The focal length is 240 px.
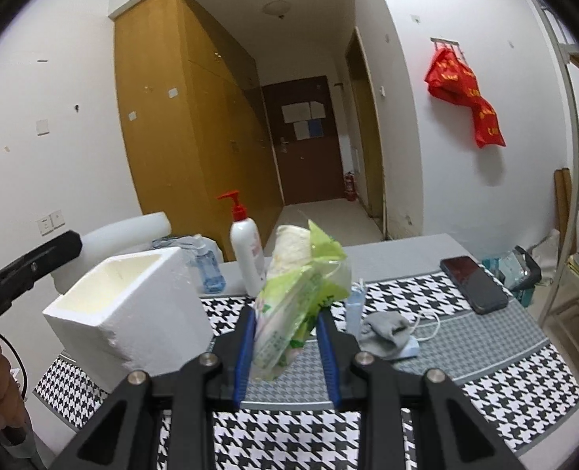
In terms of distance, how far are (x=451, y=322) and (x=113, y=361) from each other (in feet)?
1.440

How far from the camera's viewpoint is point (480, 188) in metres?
1.134

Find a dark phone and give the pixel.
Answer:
(473, 284)

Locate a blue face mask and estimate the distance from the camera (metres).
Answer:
(354, 312), 0.266 metres

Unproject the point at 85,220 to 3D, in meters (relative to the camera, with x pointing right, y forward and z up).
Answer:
(-1.167, 1.027, 0.105)

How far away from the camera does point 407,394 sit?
0.194 feet

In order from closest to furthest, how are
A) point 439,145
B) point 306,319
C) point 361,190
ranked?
point 306,319, point 439,145, point 361,190

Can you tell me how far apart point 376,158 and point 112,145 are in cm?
257.2

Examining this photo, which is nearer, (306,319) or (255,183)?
(306,319)

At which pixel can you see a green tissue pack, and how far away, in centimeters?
[301, 294], 11.1 centimeters

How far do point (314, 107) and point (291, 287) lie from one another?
3920mm

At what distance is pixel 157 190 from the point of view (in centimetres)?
148.6

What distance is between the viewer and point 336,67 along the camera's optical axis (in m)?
3.062

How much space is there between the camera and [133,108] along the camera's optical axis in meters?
1.266

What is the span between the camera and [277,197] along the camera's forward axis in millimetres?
3590

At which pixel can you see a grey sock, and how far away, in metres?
(386, 330), 0.260 metres

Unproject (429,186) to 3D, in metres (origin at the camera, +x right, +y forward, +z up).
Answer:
(0.787, 1.193, 0.287)

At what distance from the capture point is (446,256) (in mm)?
450

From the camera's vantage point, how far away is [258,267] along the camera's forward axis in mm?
441

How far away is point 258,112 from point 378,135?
186.2 cm

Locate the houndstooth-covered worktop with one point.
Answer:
[483, 381]

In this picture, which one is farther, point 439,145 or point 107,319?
point 439,145
